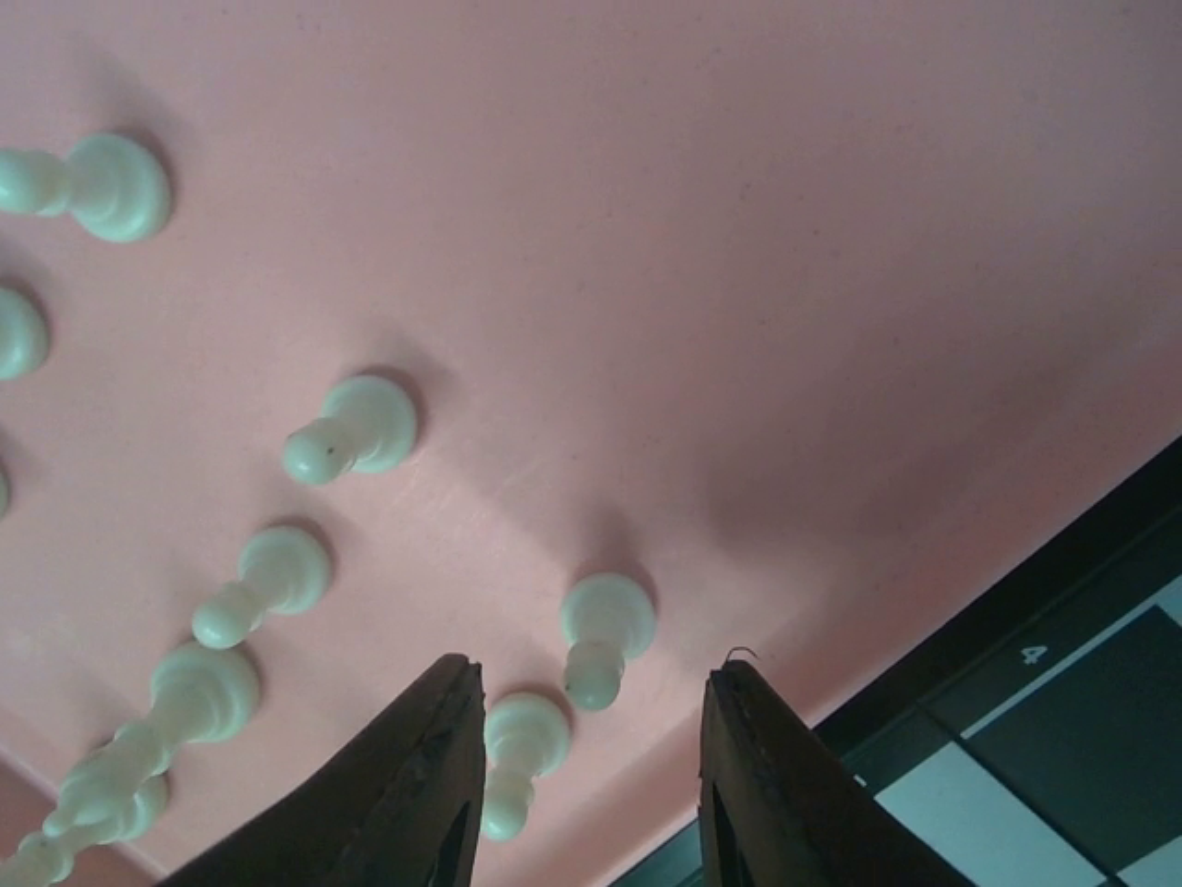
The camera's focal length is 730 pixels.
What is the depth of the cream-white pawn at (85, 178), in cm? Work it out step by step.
True size ≈ 1.3 cm
Endpoints: (85, 139), (85, 228)
Size in the image = 228 - 139 = 89 px
Depth = focal length × true size / size in the image = 730 × 1.3 / 89 = 10.7 cm
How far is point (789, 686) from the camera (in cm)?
11.5
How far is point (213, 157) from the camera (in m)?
0.11
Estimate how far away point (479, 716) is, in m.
0.09
